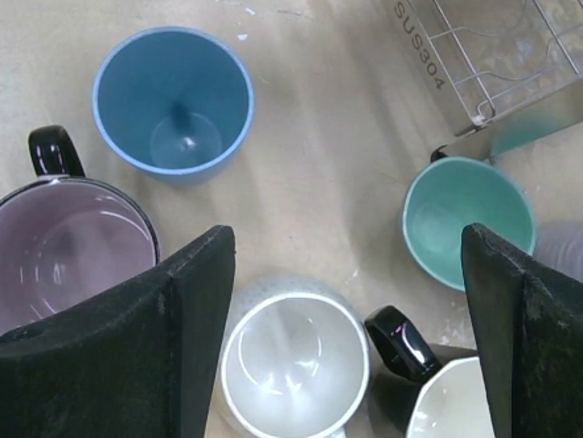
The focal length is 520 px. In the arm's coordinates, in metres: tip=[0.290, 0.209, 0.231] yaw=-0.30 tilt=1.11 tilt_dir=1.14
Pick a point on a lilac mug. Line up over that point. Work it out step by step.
Lilac mug: at (65, 237)
Spot straight below the gripper: (271, 262)
Error right in the image ≈ -0.127 m
Error up in the image ≈ 0.013 m
Image right, in the arm's axes = (cos(yaw), sin(yaw)) = (cos(-0.30), sin(-0.30)) = (0.955, -0.296)
Image up, in the arm's axes = (-sin(yaw), cos(yaw)) = (0.296, 0.955)
Move = error right × image right + error up × image up = -0.127 × (0.955, -0.296) + 0.013 × (0.296, 0.955) = (-0.117, 0.050) m
Goal = tip + move = (0.290, 0.209) + (-0.117, 0.050) = (0.173, 0.259) m
Distance to move = √((-0.117)² + 0.050²) = 0.127 m
Already lined up (within 0.02 m)? 0.127 ≥ 0.02, so no
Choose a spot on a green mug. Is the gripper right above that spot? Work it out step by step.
Green mug: at (458, 192)
Spot straight below the gripper: (271, 262)
Error right in the image ≈ 0.128 m
Error up in the image ≈ 0.049 m
Image right, in the arm's axes = (cos(yaw), sin(yaw)) = (cos(-0.30), sin(-0.30)) = (0.955, -0.296)
Image up, in the arm's axes = (-sin(yaw), cos(yaw)) = (0.296, 0.955)
Move = error right × image right + error up × image up = 0.128 × (0.955, -0.296) + 0.049 × (0.296, 0.955) = (0.137, 0.009) m
Goal = tip + move = (0.290, 0.209) + (0.137, 0.009) = (0.427, 0.218) m
Distance to move = √(0.137² + 0.009²) = 0.137 m
Lined up (within 0.02 m)? 0.137 ≥ 0.02, so no
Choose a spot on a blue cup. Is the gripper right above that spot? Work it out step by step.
Blue cup: at (173, 93)
Spot straight below the gripper: (271, 262)
Error right in the image ≈ -0.069 m
Error up in the image ≈ 0.107 m
Image right, in the arm's axes = (cos(yaw), sin(yaw)) = (cos(-0.30), sin(-0.30)) = (0.955, -0.296)
Image up, in the arm's axes = (-sin(yaw), cos(yaw)) = (0.296, 0.955)
Move = error right × image right + error up × image up = -0.069 × (0.955, -0.296) + 0.107 × (0.296, 0.955) = (-0.034, 0.123) m
Goal = tip + move = (0.290, 0.209) + (-0.034, 0.123) = (0.256, 0.332) m
Distance to move = √((-0.034)² + 0.123²) = 0.128 m
Lined up (within 0.02 m)? 0.128 ≥ 0.02, so no
